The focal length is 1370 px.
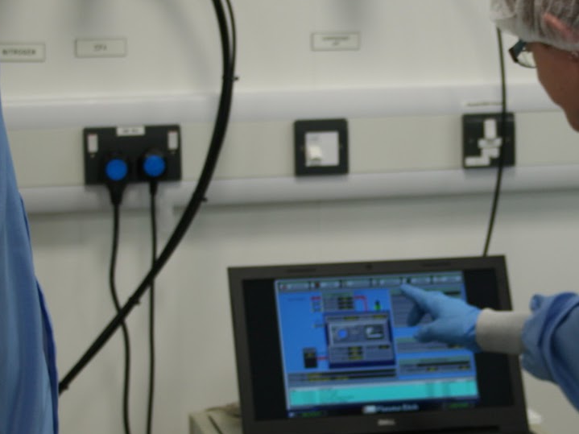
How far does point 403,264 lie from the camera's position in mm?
1963

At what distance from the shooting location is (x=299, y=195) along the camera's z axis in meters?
2.34

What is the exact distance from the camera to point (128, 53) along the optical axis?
230cm

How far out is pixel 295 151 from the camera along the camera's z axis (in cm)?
232

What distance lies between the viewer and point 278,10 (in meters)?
2.33

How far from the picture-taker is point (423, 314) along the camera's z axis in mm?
1921

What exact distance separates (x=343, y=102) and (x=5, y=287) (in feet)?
4.00

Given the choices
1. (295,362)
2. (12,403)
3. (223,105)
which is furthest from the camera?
(223,105)

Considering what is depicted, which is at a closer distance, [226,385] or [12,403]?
[12,403]

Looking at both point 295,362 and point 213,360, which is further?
point 213,360

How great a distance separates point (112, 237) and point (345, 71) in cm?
48

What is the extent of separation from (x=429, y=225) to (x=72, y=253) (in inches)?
24.1

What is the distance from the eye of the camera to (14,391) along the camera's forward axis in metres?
1.21

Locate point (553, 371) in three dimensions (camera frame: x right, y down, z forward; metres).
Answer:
(0.34, 0.20, 1.76)

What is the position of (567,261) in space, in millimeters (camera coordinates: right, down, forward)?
(505, 81, 2454)

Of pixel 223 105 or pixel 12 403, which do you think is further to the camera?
pixel 223 105

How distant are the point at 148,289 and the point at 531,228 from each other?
69 cm

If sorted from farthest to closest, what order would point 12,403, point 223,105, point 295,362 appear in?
1. point 223,105
2. point 295,362
3. point 12,403

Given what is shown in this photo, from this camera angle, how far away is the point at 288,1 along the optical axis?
2328 mm

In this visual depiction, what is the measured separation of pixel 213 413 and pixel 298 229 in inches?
14.3

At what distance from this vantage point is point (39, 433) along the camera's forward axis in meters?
1.25

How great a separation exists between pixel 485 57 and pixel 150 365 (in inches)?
31.0

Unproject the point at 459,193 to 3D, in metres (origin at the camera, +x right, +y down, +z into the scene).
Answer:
(0.30, -0.04, 2.39)
